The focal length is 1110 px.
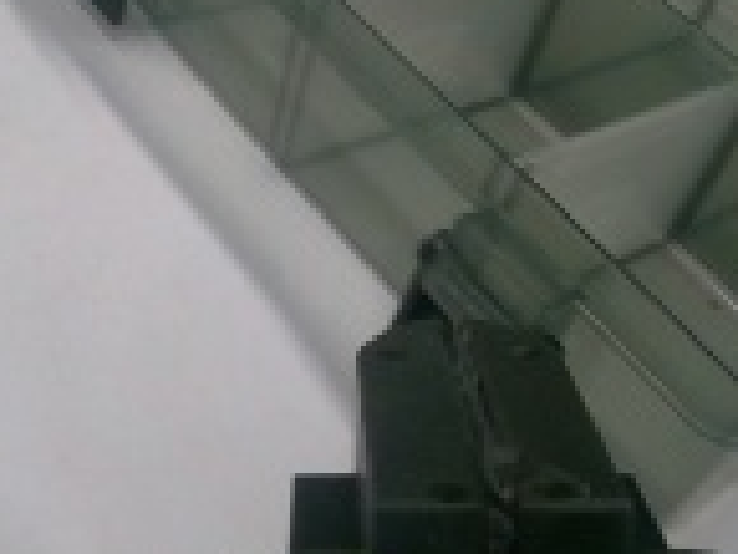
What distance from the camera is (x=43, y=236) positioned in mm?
187

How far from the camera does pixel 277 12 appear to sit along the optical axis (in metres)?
0.192

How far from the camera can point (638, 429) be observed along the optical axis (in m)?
0.152

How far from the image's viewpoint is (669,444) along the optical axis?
150mm

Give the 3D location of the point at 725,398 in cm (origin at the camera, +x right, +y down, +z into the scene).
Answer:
(4.5, 1.6, 14.0)

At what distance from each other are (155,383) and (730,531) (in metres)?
0.095

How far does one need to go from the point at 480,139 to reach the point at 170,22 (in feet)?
0.299

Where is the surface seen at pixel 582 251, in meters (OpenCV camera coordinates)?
(0.029, -0.003, 0.150)

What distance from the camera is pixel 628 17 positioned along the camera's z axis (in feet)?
0.701

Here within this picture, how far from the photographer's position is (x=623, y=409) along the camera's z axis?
152mm

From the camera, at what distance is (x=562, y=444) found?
0.083 metres

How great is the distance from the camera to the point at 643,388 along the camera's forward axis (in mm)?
148

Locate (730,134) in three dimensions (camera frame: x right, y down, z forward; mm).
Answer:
(64, -25, 199)

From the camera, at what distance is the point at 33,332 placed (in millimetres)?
173

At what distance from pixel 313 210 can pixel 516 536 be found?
13.7 centimetres
